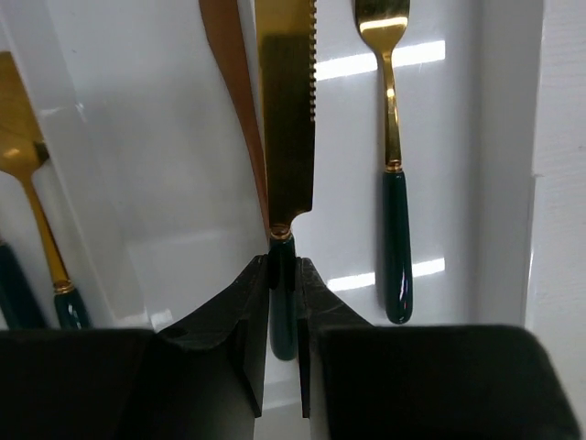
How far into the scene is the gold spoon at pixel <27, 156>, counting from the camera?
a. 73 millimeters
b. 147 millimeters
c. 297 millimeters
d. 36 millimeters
b
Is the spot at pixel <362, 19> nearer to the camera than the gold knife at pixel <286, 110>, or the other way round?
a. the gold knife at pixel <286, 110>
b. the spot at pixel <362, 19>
a
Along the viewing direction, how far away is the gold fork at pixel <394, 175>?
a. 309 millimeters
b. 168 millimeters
b
